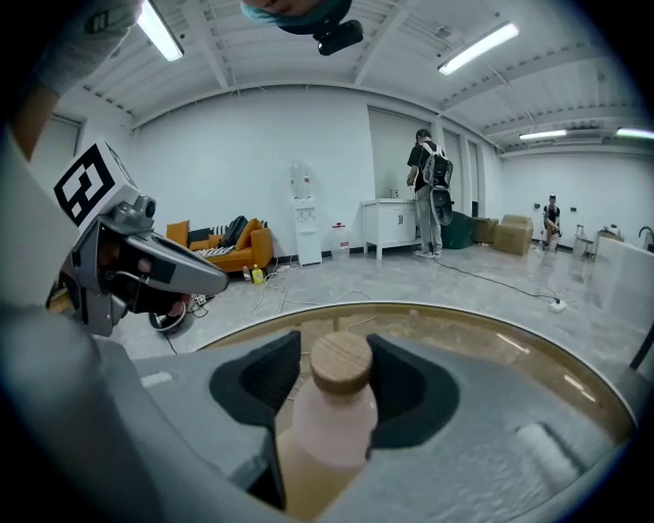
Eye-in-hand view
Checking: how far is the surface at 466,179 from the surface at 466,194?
1.2 feet

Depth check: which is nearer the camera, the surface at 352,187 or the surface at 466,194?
The surface at 352,187

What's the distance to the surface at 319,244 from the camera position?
6.7 feet

